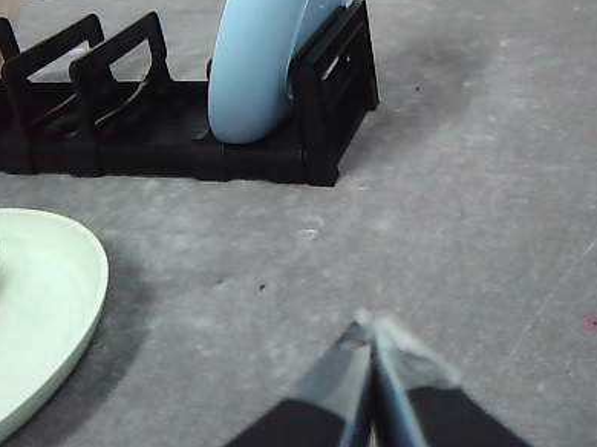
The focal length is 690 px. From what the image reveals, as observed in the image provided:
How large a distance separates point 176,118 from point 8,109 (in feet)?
0.449

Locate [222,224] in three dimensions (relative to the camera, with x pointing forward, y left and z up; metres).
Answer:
(0.406, 0.043, 0.000)

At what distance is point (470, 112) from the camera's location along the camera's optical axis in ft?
1.544

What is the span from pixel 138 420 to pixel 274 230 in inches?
5.23

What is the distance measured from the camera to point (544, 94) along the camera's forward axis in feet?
1.553

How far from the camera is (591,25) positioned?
561 mm

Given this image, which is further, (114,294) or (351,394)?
(114,294)

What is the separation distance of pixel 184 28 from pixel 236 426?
20.67 inches

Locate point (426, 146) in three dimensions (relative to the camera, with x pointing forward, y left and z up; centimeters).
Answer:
(44.2, -8.3, 5.0)

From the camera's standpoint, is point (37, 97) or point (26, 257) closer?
point (26, 257)

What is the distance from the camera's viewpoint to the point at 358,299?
1.084 ft

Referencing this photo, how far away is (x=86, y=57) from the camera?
0.448 meters

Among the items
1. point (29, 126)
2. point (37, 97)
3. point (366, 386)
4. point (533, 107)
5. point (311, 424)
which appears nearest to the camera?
point (311, 424)

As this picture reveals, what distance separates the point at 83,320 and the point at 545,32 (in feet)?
1.425

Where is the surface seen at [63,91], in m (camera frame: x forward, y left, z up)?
(0.564, 0.183, 0.104)

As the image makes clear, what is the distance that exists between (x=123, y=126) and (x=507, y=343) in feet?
1.075

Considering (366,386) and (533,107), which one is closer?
(366,386)

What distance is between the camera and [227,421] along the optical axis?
0.285 m

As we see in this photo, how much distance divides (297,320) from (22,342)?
0.130 m

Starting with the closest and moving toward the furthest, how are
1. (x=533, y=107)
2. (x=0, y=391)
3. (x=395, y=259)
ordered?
(x=0, y=391), (x=395, y=259), (x=533, y=107)

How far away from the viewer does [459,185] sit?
1.295 feet

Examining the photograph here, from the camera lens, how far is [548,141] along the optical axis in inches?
16.46

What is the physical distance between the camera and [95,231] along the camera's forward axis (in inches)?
16.71
